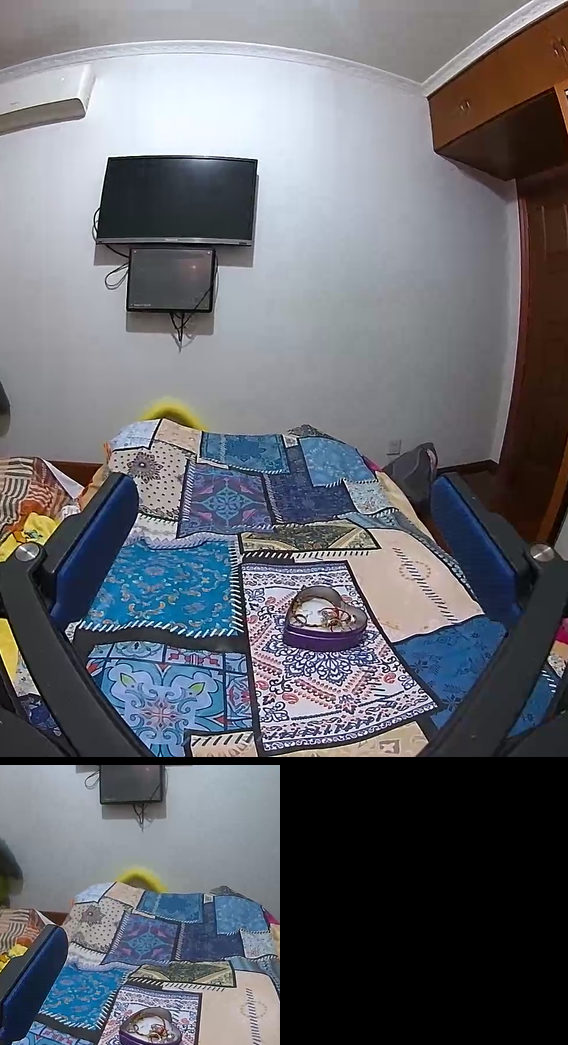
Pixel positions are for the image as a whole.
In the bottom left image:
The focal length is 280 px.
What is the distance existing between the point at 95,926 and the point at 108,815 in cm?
101.7

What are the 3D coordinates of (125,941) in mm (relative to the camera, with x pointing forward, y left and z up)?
(898, 48, -118)

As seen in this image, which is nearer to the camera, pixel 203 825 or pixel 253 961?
pixel 253 961

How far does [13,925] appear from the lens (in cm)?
130.2

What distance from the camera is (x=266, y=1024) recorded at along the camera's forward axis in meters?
0.447

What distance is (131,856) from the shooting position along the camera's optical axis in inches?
70.10

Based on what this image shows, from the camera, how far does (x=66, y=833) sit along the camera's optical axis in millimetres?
1808

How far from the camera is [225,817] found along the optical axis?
1.577 metres

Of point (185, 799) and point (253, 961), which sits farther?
point (185, 799)

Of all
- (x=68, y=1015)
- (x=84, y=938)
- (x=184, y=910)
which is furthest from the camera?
(x=184, y=910)

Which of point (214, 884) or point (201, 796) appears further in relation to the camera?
point (214, 884)

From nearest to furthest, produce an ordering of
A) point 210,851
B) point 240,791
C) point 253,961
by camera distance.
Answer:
point 253,961 → point 240,791 → point 210,851

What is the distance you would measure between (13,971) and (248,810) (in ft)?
5.639

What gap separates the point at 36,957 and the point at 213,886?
174.2cm

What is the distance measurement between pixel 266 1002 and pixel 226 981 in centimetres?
11.4

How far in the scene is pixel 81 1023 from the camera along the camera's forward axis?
49.0 centimetres

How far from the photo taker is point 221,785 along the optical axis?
150.8 cm

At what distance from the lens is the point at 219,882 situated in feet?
5.711

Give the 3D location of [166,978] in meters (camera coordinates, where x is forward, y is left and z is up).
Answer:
(0.622, -0.056, -0.170)

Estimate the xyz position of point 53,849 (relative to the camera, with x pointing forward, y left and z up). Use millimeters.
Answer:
(1869, 624, 371)

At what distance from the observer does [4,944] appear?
1169 mm

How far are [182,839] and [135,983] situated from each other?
4.125 ft

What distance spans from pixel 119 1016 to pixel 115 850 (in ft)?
4.614
